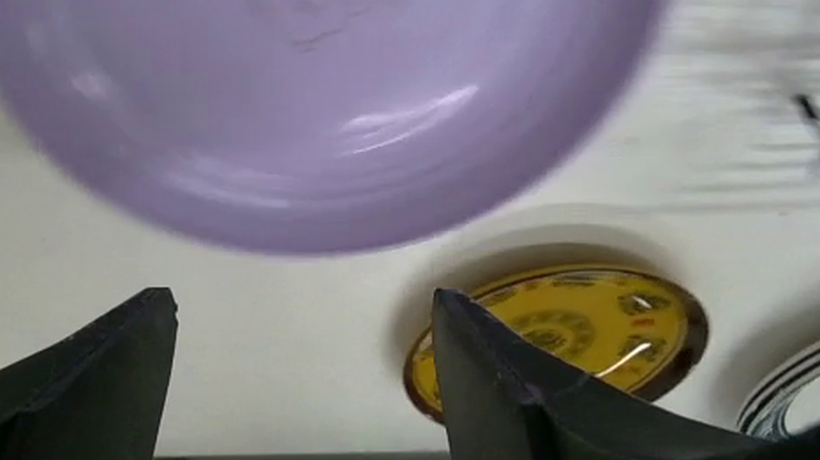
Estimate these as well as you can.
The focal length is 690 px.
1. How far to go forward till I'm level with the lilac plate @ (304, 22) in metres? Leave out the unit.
0.112
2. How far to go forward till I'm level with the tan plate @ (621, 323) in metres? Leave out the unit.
0.097
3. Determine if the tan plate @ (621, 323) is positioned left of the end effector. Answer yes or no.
No.
